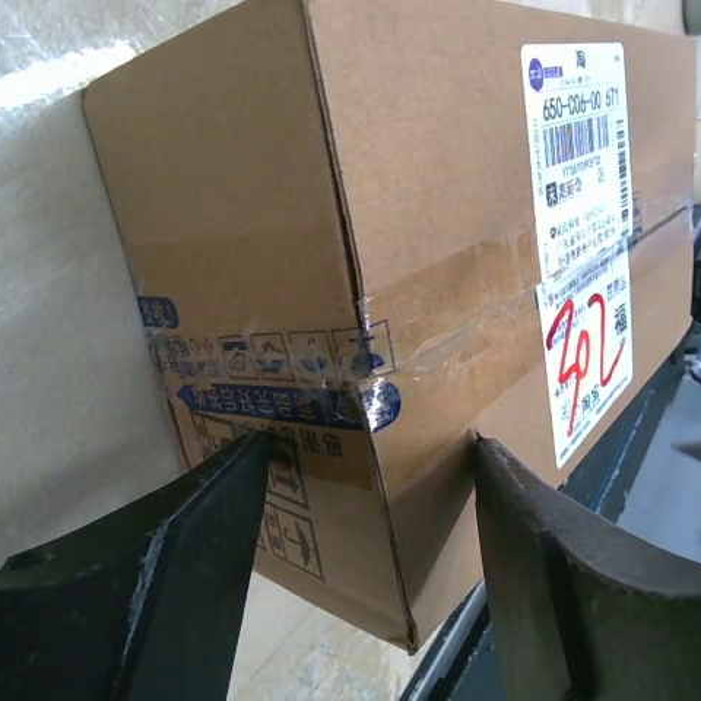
- Please check if the fingers are aligned to the label at x=573, y=81 within 4.1 cm.
= no
- Please check if the fingers are aligned to the box at x=317, y=168 within 4 cm.
= no
- From the tips of the fingers, how far forward along the approach axis is the label at x=573, y=81, in cm? Roughly is fine.
= 9
